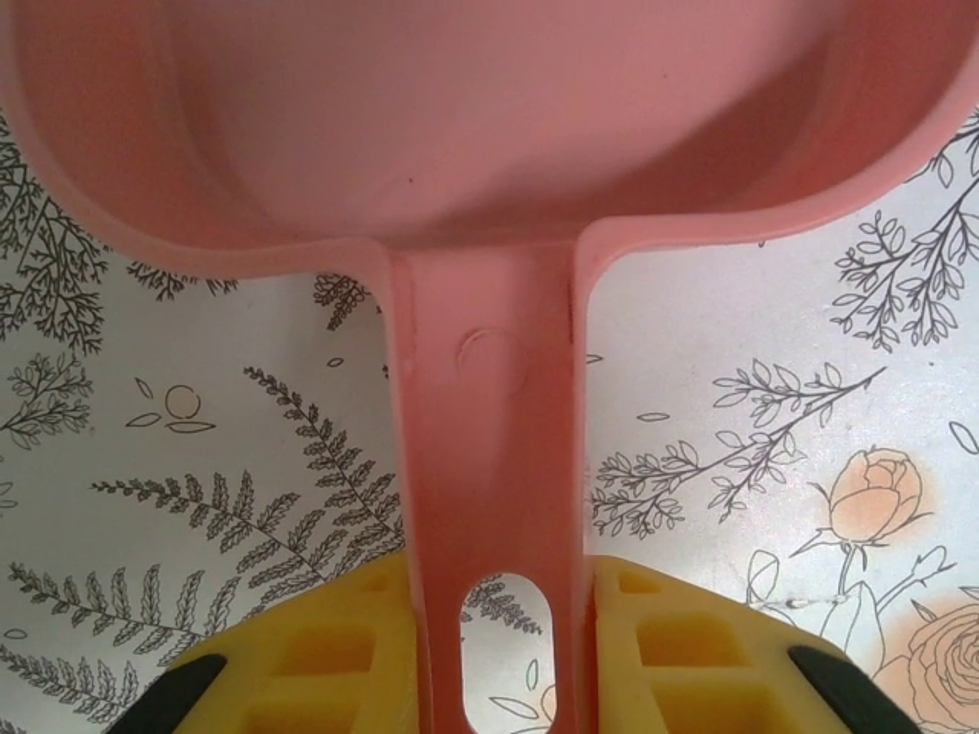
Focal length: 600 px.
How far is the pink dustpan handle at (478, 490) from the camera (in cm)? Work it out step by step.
Actual span ≈ 2.3 cm
Endpoints: (402, 493), (581, 488)
Span in pixels = √((581 - 402)² + (493 - 488)²) = 179 px
Depth = focal length × actual span / span in pixels = 600 × 2.3 / 179 = 7.7 cm
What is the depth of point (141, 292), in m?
0.12
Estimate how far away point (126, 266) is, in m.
0.12
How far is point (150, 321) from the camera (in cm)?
11.9
